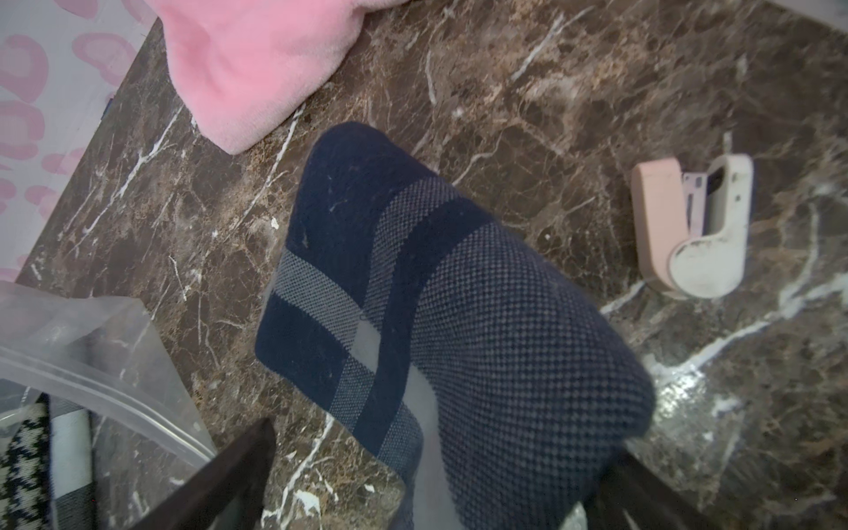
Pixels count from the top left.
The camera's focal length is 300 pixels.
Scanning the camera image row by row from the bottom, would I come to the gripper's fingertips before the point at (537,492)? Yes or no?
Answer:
no
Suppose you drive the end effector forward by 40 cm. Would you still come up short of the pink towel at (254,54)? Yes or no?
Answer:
no
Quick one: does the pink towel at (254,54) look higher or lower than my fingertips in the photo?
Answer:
higher
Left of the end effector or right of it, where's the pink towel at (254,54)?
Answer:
left
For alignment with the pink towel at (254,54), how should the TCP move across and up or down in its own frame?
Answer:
left by 13.0 cm, then up by 12.2 cm
